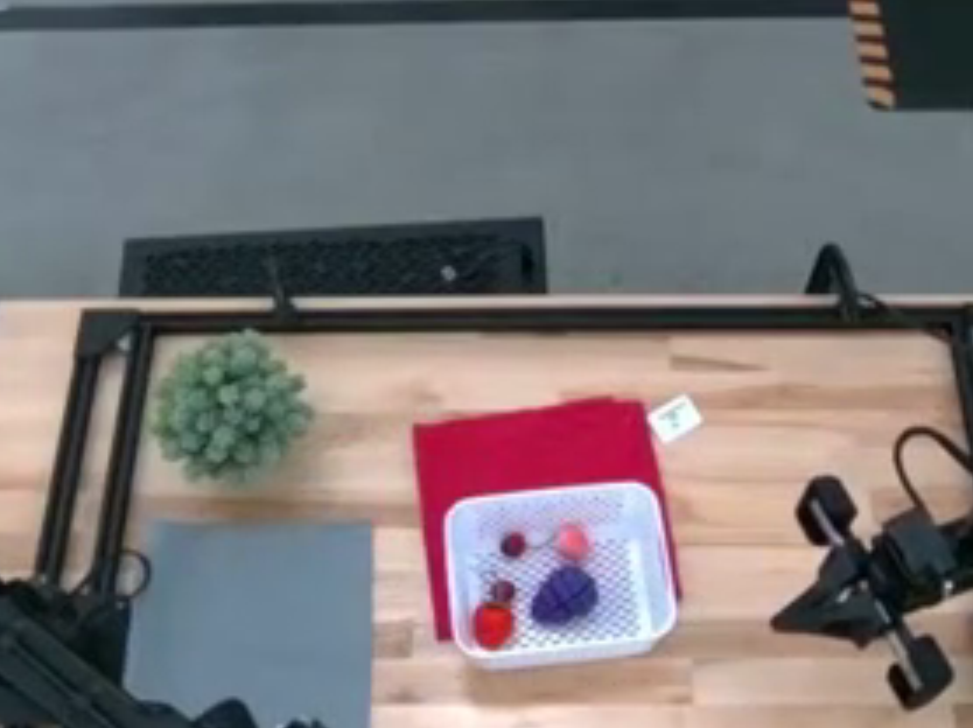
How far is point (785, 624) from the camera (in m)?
0.850
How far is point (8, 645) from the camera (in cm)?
66.5
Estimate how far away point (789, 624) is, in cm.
85.0
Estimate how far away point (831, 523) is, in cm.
89.8
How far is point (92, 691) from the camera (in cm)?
69.4
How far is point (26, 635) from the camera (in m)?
0.670
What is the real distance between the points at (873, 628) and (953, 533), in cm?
10.2
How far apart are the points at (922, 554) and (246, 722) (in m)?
0.548
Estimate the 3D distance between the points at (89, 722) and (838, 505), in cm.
56.1
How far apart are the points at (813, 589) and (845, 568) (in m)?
0.029
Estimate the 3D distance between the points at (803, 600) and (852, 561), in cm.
4.7
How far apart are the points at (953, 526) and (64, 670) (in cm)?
65.1
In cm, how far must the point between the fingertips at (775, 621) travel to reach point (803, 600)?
2.7
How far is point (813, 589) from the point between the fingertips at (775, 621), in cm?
3.9
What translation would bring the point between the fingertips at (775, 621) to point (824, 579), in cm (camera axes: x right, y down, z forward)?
3.9, -3.2, 0.4
